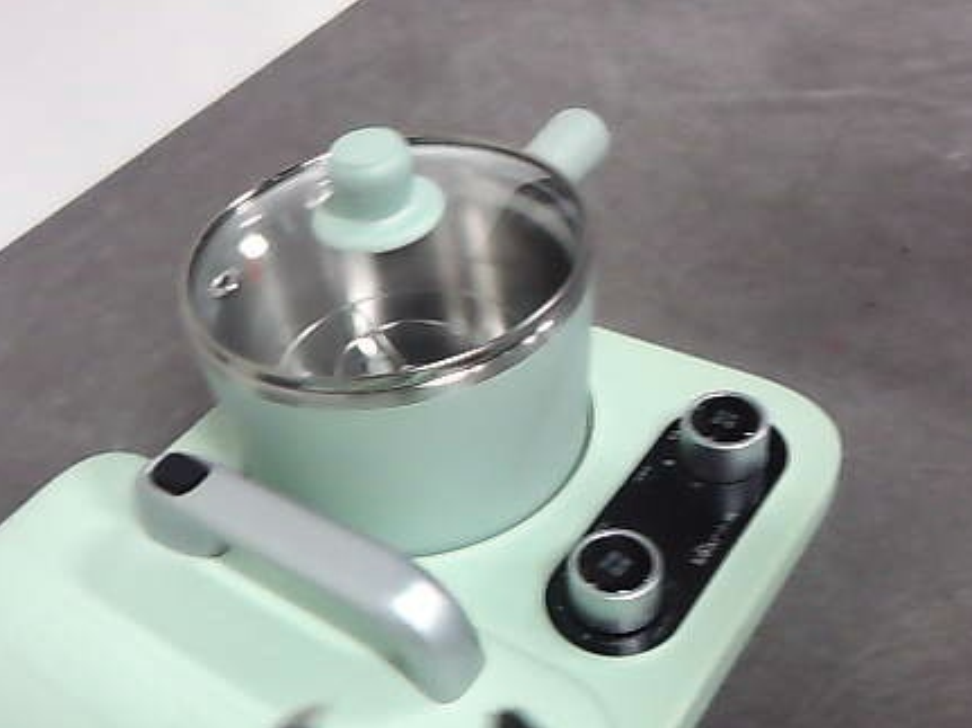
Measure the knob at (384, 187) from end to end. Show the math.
True size ~ 4.2 cm
Endpoints: (369, 250), (397, 134)
Size in the image = sqrt((397 - 369)**2 + (250 - 134)**2) = 119 px
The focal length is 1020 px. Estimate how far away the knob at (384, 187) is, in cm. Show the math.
Distance = focal length * true size / size in the image = 1020 * 4.2 / 119 = 36.0 cm
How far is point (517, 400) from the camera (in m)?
0.360
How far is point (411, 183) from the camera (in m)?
0.365
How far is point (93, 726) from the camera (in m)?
0.336
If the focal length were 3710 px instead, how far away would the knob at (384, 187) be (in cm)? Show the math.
Distance = focal length * true size / size in the image = 3710 * 4.2 / 119 = 130.9 cm
